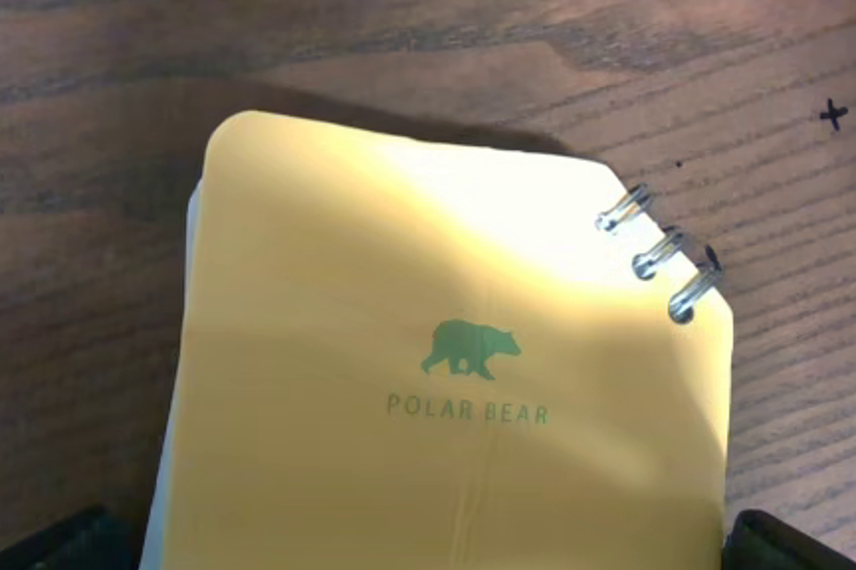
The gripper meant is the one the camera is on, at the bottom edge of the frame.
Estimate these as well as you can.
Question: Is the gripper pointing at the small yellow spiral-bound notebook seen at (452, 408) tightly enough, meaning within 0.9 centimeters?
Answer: No

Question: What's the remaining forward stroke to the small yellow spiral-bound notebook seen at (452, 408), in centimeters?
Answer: 0.5 centimeters

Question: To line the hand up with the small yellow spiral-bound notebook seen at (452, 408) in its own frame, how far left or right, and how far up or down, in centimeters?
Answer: 0.5 centimeters to the right / 2.1 centimeters up

